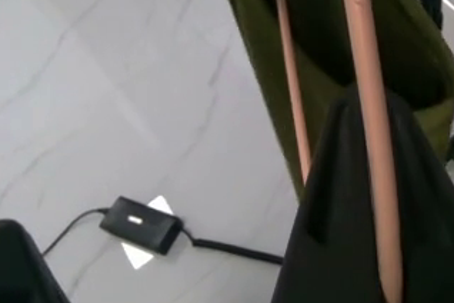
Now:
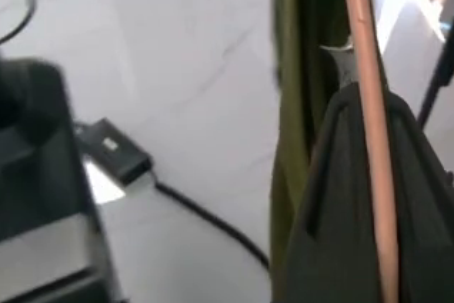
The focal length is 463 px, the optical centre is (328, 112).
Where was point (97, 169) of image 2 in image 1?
[133, 247]
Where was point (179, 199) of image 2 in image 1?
[220, 248]
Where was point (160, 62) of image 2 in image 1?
[153, 117]
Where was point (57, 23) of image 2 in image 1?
[42, 117]
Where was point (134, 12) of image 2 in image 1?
[110, 76]
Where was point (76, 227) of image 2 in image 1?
out of view
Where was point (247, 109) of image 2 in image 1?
[253, 131]
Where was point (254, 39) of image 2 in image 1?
[234, 56]
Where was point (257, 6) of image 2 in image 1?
[225, 22]
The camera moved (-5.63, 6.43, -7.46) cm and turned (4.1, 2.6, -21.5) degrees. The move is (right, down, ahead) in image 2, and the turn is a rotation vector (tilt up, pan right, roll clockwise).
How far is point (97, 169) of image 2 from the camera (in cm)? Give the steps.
Match in image 1: (133, 247)
Lens distortion: small
Corrected for the turn = (133, 247) rotated by (-4.1, -2.6, 21.5) degrees = (60, 197)
Disparity in x = 60 - 97 = -37 px
Pixels from centre = 60 - 328 = -268 px
Depth = (focal length * move right - pixels from centre * move ahead) / disparity = (463 * (-5.63) - (-268) * (-7.46)) / (-37) = (-2606.69 - 1999.28) / (-37) = -4605.97 / (-37) = 124.5 cm
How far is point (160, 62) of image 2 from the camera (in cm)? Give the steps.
Match in image 1: (153, 117)
Lens distortion: small
Corrected for the turn = (153, 117) rotated by (-4.1, -2.6, 21.5) degrees = (134, 80)
Disparity in x = 134 - 160 = -26 px
Pixels from centre = 134 - 328 = -194 px
Depth = (focal length * move right - pixels from centre * move ahead) / disparity = (463 * (-5.63) - (-194) * (-7.46)) / (-26) = (-2606.69 - 1447.24) / (-26) = -4053.93 / (-26) = 155.9 cm
